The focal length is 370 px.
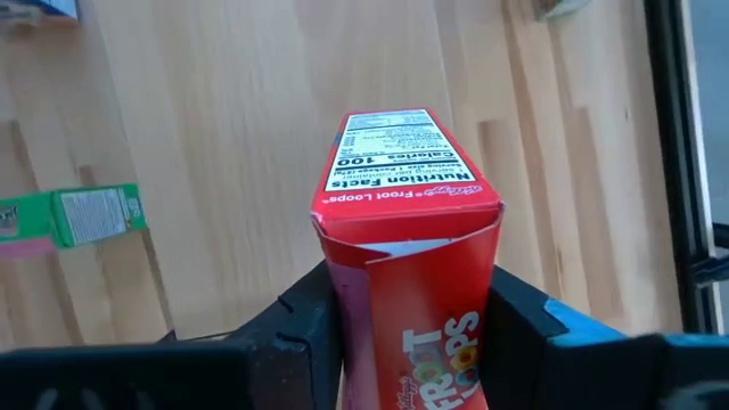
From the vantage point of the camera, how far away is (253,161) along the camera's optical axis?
22.6 centimetres

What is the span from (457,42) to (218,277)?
0.305 meters

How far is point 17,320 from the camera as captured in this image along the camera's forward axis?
0.378 metres

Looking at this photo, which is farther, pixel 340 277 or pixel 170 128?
pixel 170 128

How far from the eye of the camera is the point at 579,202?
381 mm

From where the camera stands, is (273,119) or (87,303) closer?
(273,119)

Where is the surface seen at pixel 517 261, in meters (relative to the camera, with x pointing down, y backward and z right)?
(0.058, -0.385, 0.153)

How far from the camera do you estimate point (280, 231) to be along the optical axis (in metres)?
0.231

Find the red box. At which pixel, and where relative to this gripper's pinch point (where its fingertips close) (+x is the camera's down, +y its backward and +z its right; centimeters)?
[406, 284], offset (-0.3, 3.4, -0.4)

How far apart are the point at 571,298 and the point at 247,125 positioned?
1.189ft

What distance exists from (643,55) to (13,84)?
62.3 centimetres

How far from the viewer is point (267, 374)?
0.138 feet

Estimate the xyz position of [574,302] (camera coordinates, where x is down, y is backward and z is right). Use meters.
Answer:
(0.102, -0.390, 0.216)

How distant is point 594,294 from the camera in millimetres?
390

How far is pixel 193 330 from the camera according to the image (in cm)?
23.5

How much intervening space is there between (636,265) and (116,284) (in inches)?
21.38

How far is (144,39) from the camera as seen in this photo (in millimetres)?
218

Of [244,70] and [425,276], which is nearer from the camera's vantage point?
[425,276]
